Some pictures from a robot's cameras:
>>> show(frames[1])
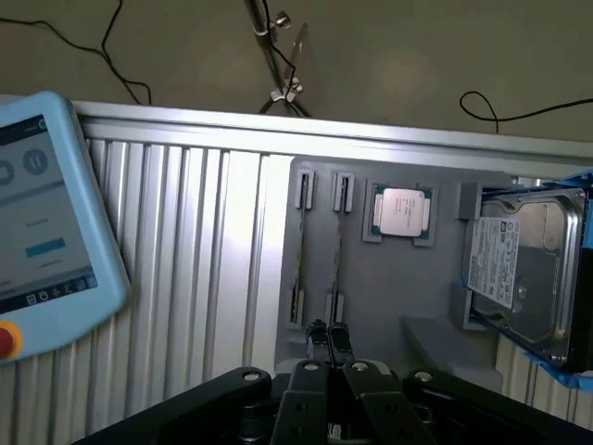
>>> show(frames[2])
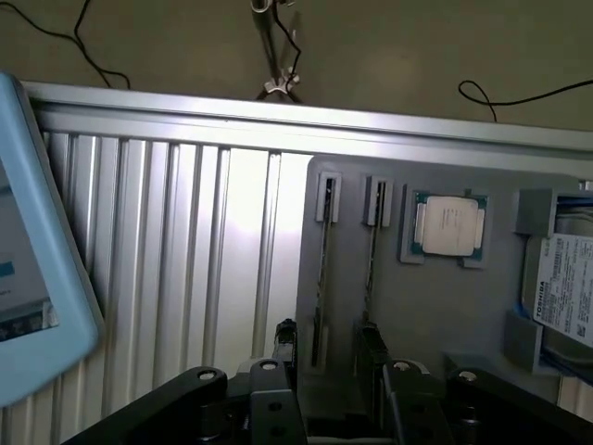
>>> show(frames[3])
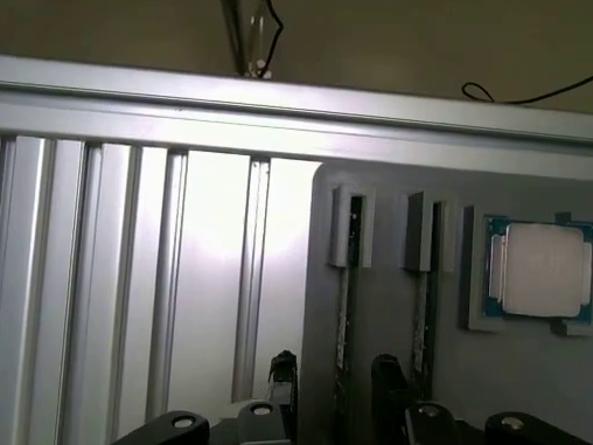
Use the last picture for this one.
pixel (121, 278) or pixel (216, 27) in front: pixel (121, 278)
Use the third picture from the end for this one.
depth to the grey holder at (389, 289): 34.3 cm
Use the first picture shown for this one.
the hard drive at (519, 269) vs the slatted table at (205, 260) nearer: the hard drive
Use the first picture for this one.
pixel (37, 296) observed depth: 33.6 cm
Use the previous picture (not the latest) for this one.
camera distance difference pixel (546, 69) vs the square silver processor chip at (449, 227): 85.6 cm
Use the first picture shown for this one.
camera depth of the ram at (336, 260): 34.1 cm
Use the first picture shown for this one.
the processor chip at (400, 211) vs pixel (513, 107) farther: pixel (513, 107)
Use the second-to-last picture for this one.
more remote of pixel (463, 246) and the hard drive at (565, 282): pixel (463, 246)
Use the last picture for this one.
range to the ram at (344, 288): 20.5 cm
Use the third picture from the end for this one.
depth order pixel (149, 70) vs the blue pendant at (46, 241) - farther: pixel (149, 70)
